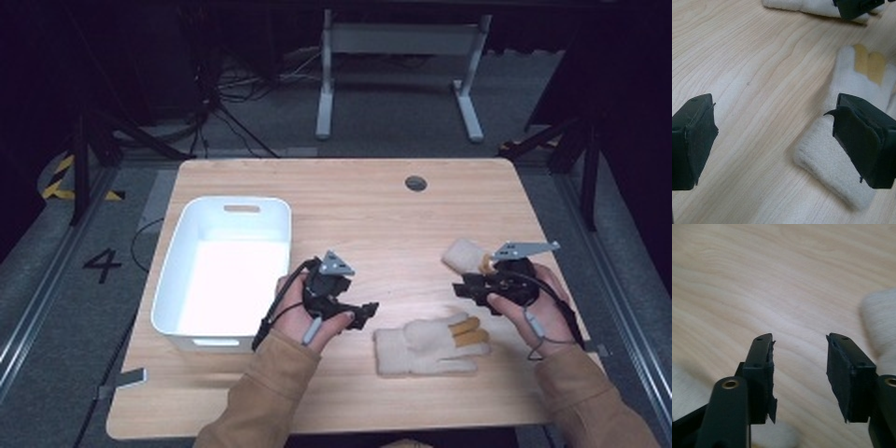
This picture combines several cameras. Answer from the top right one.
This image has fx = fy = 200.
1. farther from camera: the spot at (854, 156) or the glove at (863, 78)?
The glove at (863, 78)
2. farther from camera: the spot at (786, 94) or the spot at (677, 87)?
The spot at (786, 94)
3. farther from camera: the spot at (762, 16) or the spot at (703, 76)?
The spot at (762, 16)
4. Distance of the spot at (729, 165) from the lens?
Approx. 0.166 m
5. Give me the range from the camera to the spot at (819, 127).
Approx. 0.188 m
